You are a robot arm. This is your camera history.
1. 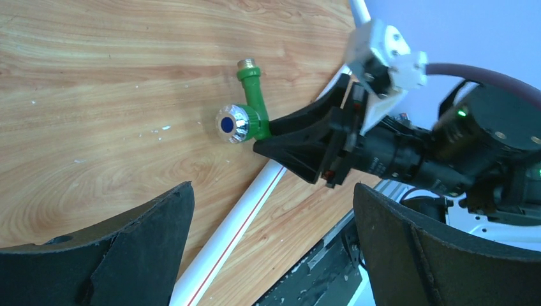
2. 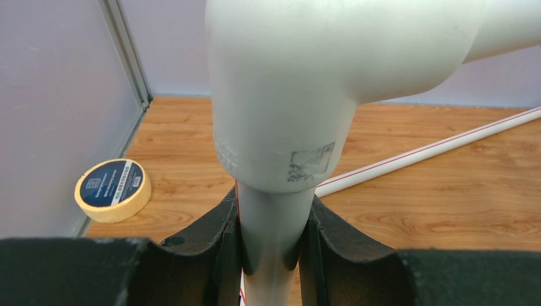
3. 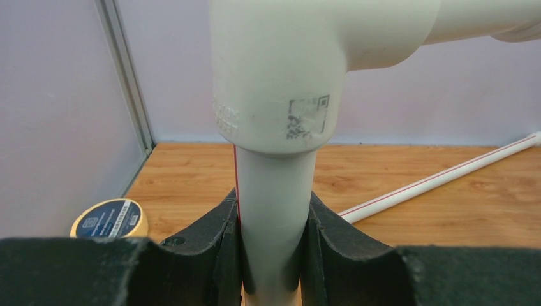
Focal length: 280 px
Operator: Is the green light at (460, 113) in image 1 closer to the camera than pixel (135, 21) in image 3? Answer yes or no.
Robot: yes
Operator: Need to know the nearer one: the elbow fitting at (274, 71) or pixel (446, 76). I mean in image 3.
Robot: the elbow fitting at (274, 71)
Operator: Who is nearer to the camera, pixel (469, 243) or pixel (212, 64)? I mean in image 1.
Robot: pixel (469, 243)
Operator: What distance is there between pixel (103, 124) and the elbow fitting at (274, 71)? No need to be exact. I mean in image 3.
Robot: 61 cm
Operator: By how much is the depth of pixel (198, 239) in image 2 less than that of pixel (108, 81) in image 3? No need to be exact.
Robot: 50 cm
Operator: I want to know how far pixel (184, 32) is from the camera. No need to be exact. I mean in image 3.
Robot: 59 cm
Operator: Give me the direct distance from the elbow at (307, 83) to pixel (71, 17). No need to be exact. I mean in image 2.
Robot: 57 cm
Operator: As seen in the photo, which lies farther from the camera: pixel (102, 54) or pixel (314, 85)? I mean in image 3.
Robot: pixel (102, 54)
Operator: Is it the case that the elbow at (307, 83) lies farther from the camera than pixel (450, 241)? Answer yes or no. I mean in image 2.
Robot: no
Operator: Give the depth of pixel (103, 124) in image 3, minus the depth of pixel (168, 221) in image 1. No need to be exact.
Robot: 44 cm
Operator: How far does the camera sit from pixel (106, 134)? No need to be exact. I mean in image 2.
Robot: 55 cm
